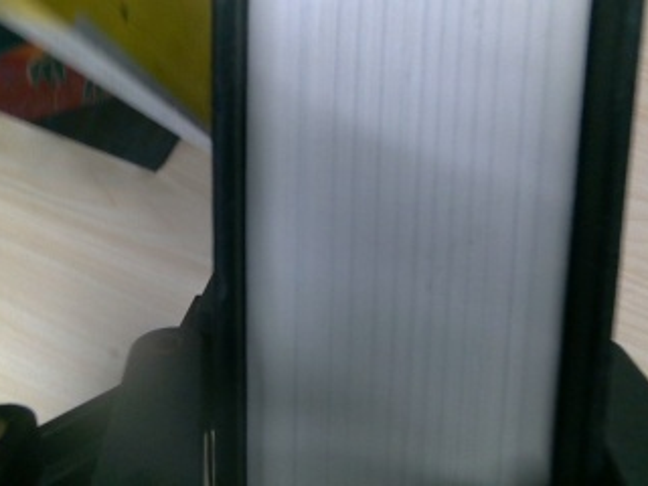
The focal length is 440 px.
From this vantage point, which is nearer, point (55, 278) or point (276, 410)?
point (276, 410)

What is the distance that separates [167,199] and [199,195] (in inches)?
0.79

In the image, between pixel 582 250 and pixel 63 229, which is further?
pixel 63 229

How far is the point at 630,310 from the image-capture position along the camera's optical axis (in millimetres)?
276

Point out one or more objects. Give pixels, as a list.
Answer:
- yellow book [154,41]

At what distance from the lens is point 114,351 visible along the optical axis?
0.270 meters

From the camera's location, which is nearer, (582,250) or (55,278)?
(582,250)

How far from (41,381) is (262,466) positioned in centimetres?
27.2

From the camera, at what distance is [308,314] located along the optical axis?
61 mm

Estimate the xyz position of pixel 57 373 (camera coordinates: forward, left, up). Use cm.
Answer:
(27.0, 16.8, -8.2)

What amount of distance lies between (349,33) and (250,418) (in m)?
0.054

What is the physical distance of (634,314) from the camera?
276 mm

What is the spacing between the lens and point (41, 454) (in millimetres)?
59

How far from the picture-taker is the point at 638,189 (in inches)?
10.68

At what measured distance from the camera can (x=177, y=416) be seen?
60 mm

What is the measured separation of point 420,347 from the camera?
61 mm

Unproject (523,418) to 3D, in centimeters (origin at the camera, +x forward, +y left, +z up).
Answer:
(6.1, -2.7, -2.4)
